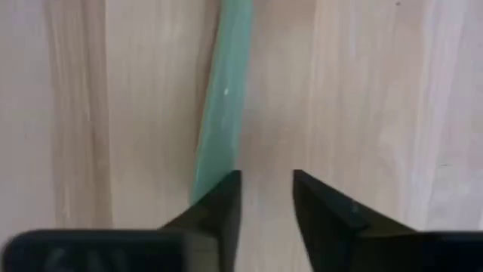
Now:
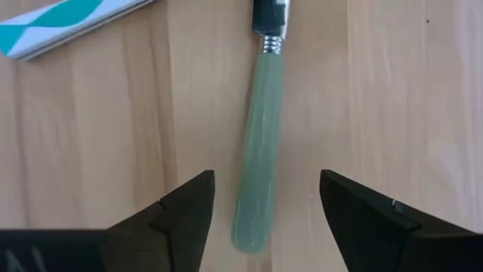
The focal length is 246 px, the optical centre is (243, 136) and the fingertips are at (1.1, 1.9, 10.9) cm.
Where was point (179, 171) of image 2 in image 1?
[111, 147]
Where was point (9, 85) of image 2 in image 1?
out of view
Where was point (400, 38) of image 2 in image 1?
[369, 17]
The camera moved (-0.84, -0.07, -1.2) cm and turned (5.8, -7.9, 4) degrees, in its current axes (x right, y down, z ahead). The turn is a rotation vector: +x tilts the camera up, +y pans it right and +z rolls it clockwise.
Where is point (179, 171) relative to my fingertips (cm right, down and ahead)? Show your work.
Match in image 1: (111, 147)
Lens distortion: small
Corrected for the turn = (111, 147) rotated by (-5.8, 7.9, -4) degrees = (153, 178)
Disparity in x = 153 - 179 = -26 px
Pixels from centre = 153 - 243 = -90 px
Depth = (focal length * move right - pixels from centre * move ahead) / disparity = (246 * (-0.84) - (-90) * (-1.2)) / (-26) = (-206.64 - 108) / (-26) = -314.64 / (-26) = 12.1 cm
Right of the camera = (x - centre x) * depth / focal length = (179 - 243) * 12.1 / 246 = -3.1 cm
Down from the camera = (y - centre y) * depth / focal length = (171 - 136) * 12.1 / 246 = 1.7 cm
From the fingertips = (right, down, depth) - fingertips = (-3.1, 1.7, 12.1) - (1.1, 1.9, 10.9) = (-4.2, -0.2, 1.2) cm
Between the fingers? maybe
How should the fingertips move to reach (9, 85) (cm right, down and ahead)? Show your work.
Match in image 1: out of view, so can't triangulate
Estimated depth ~ 11.3 cm
Right of the camera ~ -10.9 cm
Down from the camera ~ -2.4 cm
From the fingertips = (right, down, depth) - fingertips = (-10.9, -2.4, 11.3) - (1.1, 1.9, 10.9) = (-12.0, -4.3, 0.4) cm
Between the fingers? no
